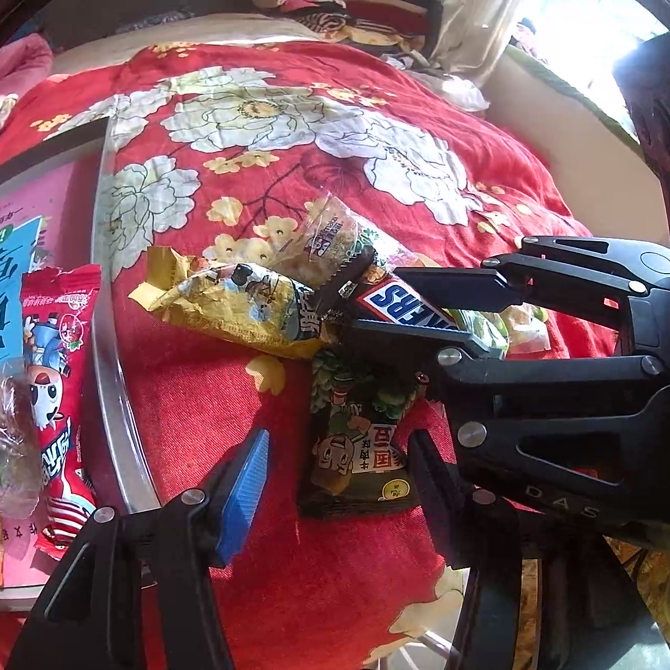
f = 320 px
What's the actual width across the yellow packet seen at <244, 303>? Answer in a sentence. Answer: It measures about 30 mm.
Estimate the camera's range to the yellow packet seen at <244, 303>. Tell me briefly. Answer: Maybe 119 mm.
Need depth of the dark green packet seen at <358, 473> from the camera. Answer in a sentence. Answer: It's about 113 mm away.
